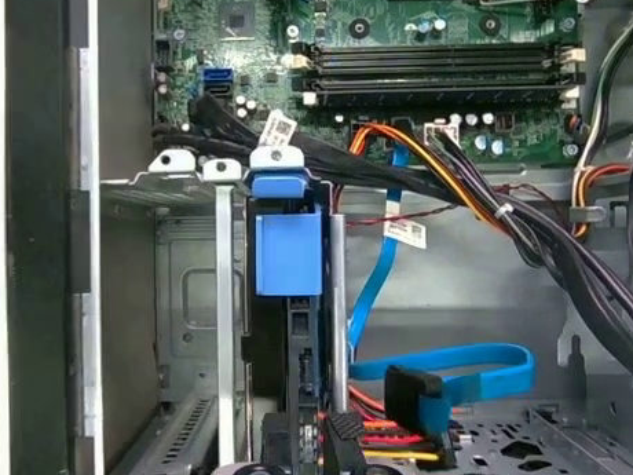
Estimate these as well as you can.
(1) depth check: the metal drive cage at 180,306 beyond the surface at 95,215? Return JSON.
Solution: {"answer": true}
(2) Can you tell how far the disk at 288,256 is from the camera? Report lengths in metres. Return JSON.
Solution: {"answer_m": 0.178}
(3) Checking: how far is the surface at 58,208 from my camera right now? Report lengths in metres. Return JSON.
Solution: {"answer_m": 0.159}
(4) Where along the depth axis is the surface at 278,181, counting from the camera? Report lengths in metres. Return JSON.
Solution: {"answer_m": 0.173}
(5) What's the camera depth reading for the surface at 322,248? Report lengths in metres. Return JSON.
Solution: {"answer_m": 0.186}
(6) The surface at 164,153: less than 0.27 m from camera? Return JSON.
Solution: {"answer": true}
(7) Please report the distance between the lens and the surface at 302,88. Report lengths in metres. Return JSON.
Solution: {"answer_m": 0.304}
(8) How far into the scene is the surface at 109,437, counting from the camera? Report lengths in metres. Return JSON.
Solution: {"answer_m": 0.219}
